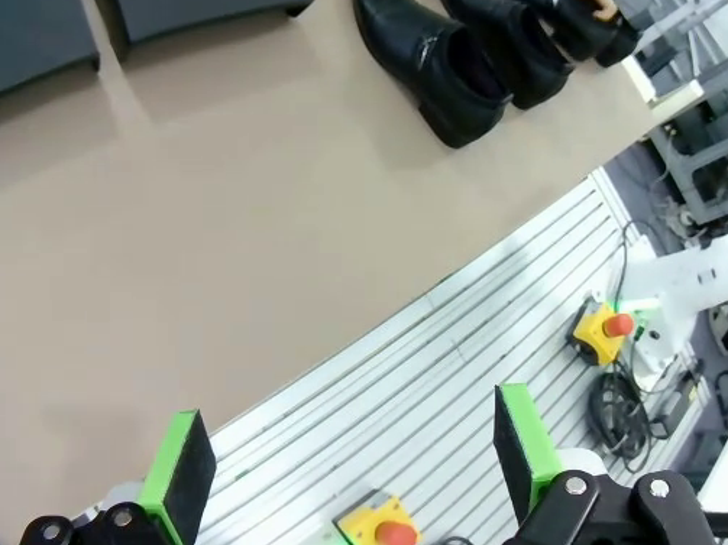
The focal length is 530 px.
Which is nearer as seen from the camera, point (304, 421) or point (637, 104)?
point (304, 421)

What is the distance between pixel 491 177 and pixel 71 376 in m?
0.539

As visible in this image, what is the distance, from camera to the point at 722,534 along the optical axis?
0.528 metres

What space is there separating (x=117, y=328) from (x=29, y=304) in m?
0.086

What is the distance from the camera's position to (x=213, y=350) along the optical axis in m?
0.469

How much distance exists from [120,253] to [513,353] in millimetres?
583

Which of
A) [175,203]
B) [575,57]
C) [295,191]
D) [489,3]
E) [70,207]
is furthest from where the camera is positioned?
[575,57]

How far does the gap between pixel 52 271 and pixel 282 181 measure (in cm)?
24.8

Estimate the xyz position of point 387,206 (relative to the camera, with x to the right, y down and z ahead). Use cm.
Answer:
(2.6, -7.4, 58.5)

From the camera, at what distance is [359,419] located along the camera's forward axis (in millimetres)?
660

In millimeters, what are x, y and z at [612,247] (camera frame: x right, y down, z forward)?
(484, -46, 949)

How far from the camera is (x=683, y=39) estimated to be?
2.559 m

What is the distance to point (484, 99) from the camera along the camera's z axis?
0.581 meters

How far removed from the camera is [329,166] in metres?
0.564

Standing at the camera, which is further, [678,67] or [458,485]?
[678,67]

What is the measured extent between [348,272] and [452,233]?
0.146 metres

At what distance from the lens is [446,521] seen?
0.679m

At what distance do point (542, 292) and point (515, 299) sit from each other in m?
0.061

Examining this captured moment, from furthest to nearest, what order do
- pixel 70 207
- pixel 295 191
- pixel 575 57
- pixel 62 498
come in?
pixel 575 57
pixel 295 191
pixel 70 207
pixel 62 498

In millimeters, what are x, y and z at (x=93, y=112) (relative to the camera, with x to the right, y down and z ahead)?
(-270, -160, 463)

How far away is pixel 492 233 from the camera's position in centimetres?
64.4

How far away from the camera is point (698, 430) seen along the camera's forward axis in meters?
2.148

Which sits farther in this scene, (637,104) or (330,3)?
(637,104)
